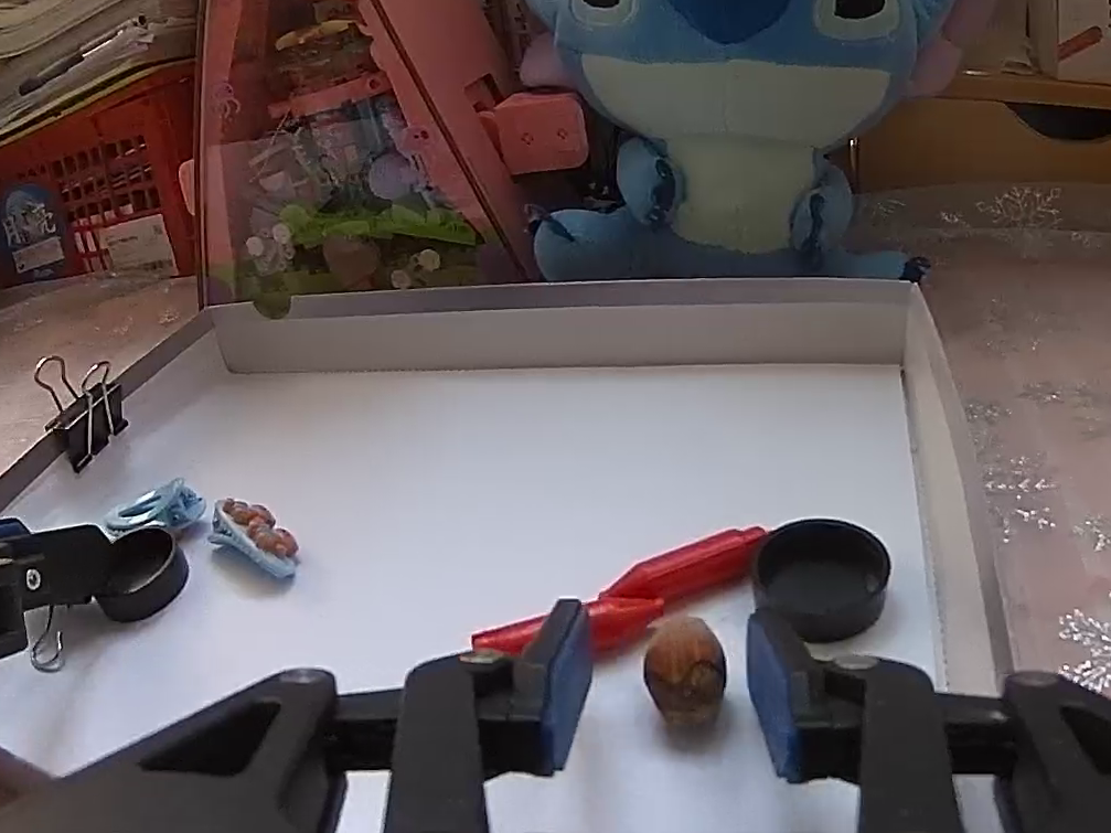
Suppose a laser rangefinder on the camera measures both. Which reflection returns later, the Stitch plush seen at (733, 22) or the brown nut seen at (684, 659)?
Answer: the Stitch plush
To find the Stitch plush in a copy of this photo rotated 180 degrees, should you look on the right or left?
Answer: left
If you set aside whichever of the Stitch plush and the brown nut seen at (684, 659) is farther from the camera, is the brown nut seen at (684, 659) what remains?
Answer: yes
